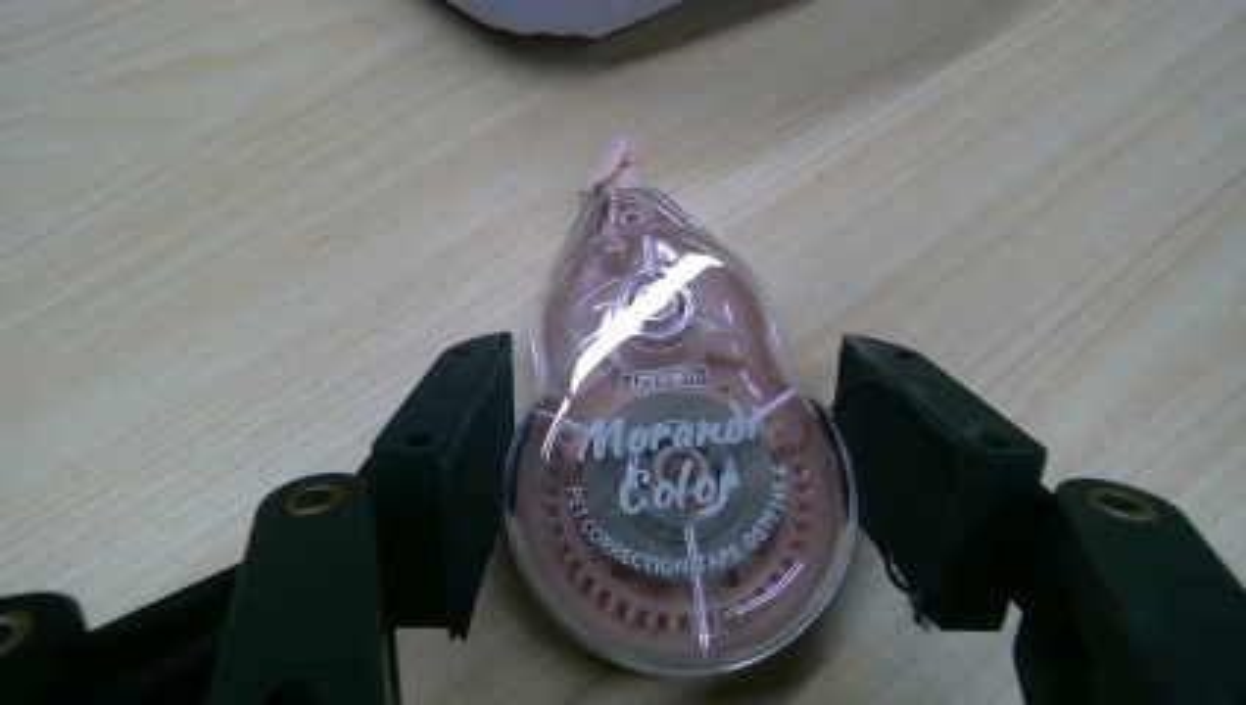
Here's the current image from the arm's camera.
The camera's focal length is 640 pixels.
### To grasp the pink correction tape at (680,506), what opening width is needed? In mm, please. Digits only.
41

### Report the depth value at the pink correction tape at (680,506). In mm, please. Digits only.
79

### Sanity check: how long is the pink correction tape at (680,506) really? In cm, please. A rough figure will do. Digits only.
6

